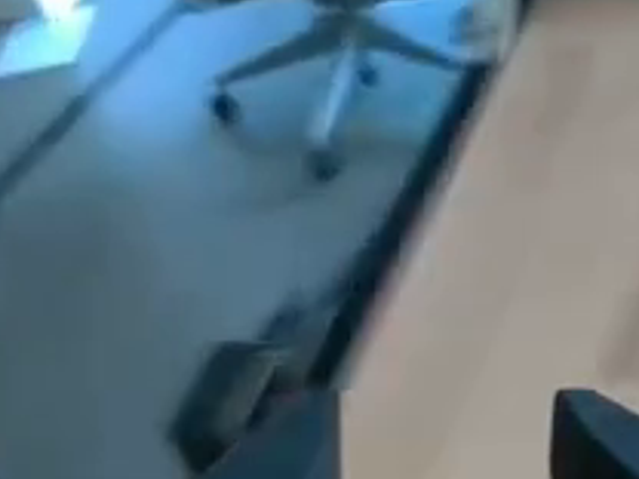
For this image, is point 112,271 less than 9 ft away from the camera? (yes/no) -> Yes.
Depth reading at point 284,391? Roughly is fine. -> 1 ft.
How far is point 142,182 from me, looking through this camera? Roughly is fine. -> 7 ft.
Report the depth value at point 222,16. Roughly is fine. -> 9 ft.
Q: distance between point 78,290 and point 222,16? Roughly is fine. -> 4 ft.
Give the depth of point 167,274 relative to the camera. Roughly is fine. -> 6 ft.
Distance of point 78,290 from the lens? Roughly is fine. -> 6 ft.
